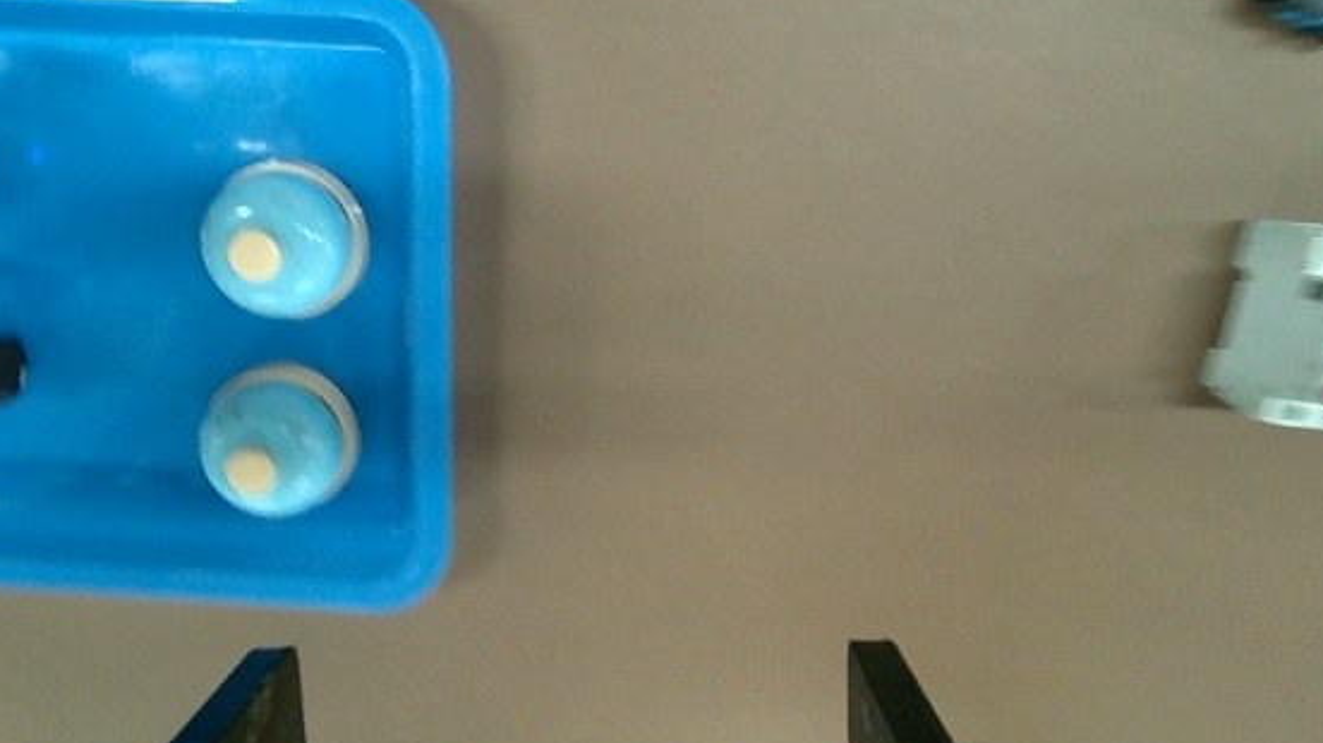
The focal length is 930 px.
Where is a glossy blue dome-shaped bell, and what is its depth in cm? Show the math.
Position in the image: (286, 233)
Edge pixels: (202, 239), (367, 239)
Size in pixels = 367 − 202 = 165 px
Physical size ≈ 6.2 cm
Depth = focal length × physical size / size in pixels = 930 × 6.2 / 165 = 34.9 cm
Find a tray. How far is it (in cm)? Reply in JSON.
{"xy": [111, 92], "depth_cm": 37.5}
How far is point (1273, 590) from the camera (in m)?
0.422
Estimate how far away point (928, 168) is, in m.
0.376
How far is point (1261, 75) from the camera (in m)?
0.362
